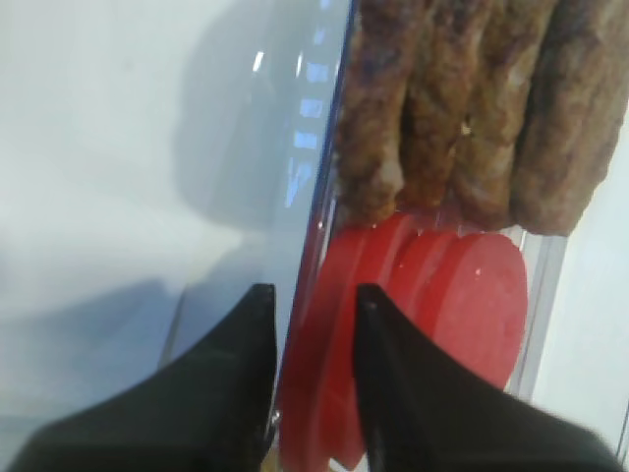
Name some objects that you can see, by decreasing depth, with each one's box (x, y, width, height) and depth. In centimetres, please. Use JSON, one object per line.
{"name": "red tomato slice", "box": [418, 233, 109, 155], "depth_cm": 17.0}
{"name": "red tomato slice", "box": [386, 231, 72, 92], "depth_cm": 14.5}
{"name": "brown grilled sausage", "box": [512, 0, 117, 235], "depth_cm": 13.7}
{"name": "red tomato slice", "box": [321, 213, 97, 257], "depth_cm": 13.7}
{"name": "brown grilled sausage", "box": [451, 0, 106, 229], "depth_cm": 12.7}
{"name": "red tomato slice", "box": [278, 229, 90, 243], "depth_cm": 12.2}
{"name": "brown grilled sausage", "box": [400, 0, 92, 207], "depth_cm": 11.0}
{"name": "brown grilled sausage", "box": [335, 0, 91, 224], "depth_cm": 9.6}

